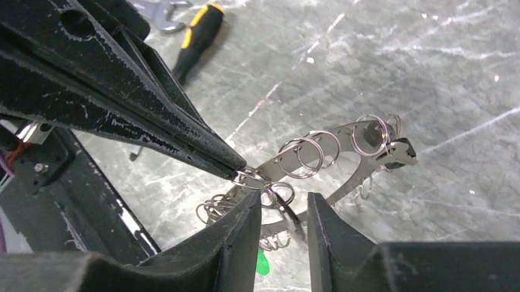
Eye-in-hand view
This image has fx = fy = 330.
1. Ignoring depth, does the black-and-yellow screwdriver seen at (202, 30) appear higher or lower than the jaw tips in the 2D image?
higher
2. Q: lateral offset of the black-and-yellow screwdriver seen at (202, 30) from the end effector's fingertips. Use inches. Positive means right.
-4.0
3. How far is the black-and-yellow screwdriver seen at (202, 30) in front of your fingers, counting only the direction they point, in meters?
0.262
